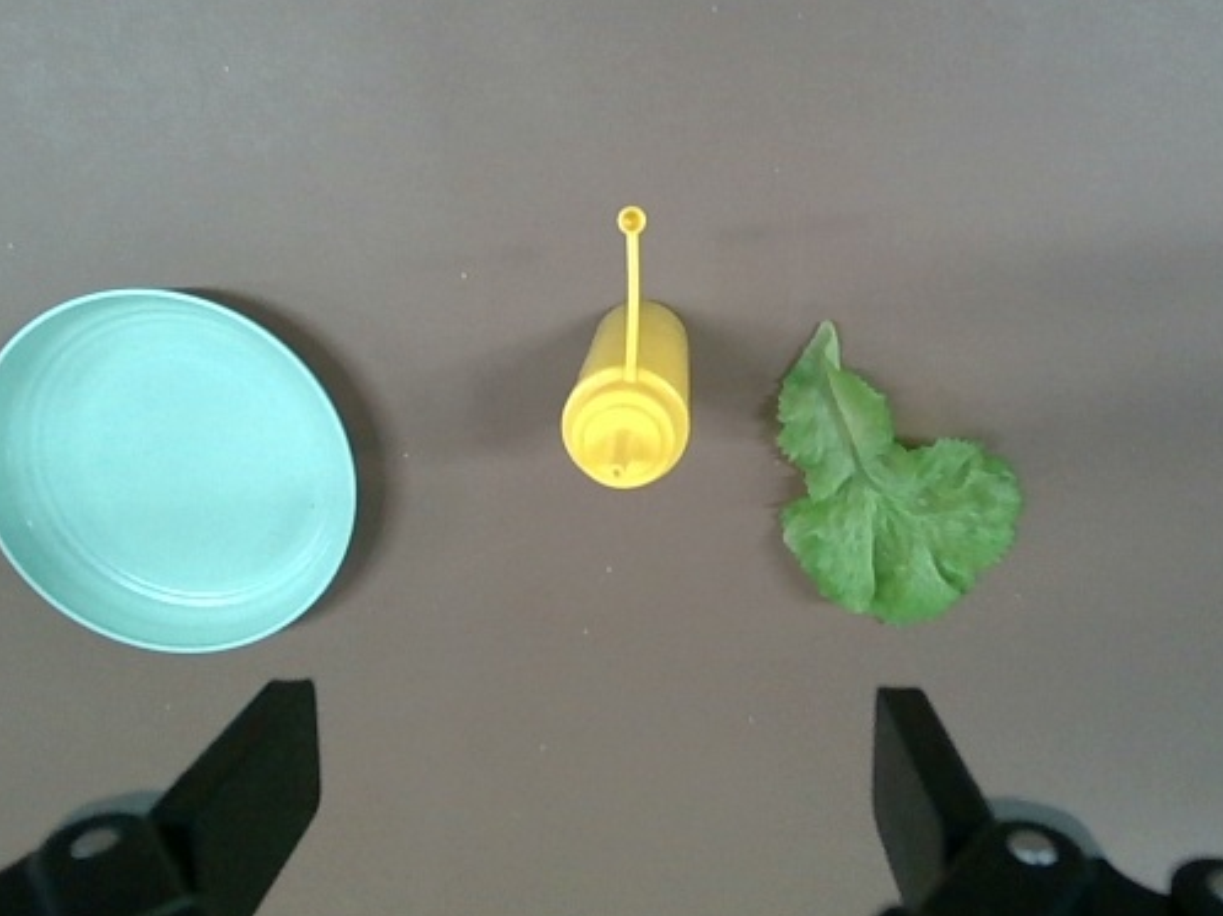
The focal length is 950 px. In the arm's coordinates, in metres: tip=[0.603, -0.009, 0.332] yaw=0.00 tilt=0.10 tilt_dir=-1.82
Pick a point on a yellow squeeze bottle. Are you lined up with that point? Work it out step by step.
Yellow squeeze bottle: at (625, 418)
Spot straight below the gripper: (643, 424)
Offset right in the image ≈ -0.006 m
Offset up in the image ≈ 0.002 m
Image right, in the arm's axes = (cos(yaw), sin(yaw)) = (cos(0.00), sin(0.00)) = (1.000, 0.000)
Image up, in the arm's axes = (-sin(yaw), cos(yaw)) = (0.000, 1.000)
Move = offset right * image right + offset up * image up = -0.006 * (1.000, 0.000) + 0.002 * (0.000, 1.000) = (-0.006, 0.002) m
Target = tip + move = (0.603, -0.009) + (-0.006, 0.002) = (0.597, -0.007) m
Distance to move = sqrt((-0.006)^2 + 0.002^2) = 0.006 m
Lined up (within 0.02 m)? 0.006 < 0.02, so yes
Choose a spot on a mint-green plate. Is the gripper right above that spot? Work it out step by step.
Mint-green plate: at (165, 467)
Spot straight below the gripper: (643, 424)
Offset right in the image ≈ -0.260 m
Offset up in the image ≈ -0.065 m
Image right, in the arm's axes = (cos(yaw), sin(yaw)) = (cos(0.00), sin(0.00)) = (1.000, 0.000)
Image up, in the arm's axes = (-sin(yaw), cos(yaw)) = (0.000, 1.000)
Move = offset right * image right + offset up * image up = -0.260 * (1.000, 0.000) + (-0.065) * (0.000, 1.000) = (-0.260, -0.065) m
Target = tip + move = (0.603, -0.009) + (-0.260, -0.065) = (0.343, -0.074) m
Distance to move = sqrt((-0.260)^2 + (-0.065)^2) = 0.268 m
Lined up (within 0.02 m)? 0.268 >= 0.02, so no
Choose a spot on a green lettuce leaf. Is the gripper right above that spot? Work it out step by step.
Green lettuce leaf: at (897, 529)
Spot straight below the gripper: (643, 424)
Offset right in the image ≈ 0.127 m
Offset up in the image ≈ -0.098 m
Image right, in the arm's axes = (cos(yaw), sin(yaw)) = (cos(0.00), sin(0.00)) = (1.000, 0.000)
Image up, in the arm's axes = (-sin(yaw), cos(yaw)) = (0.000, 1.000)
Move = offset right * image right + offset up * image up = 0.127 * (1.000, 0.000) + (-0.098) * (0.000, 1.000) = (0.127, -0.098) m
Target = tip + move = (0.603, -0.009) + (0.127, -0.098) = (0.730, -0.107) m
Distance to move = sqrt(0.127^2 + (-0.098)^2) = 0.160 m
Lined up (within 0.02 m)? 0.160 >= 0.02, so no
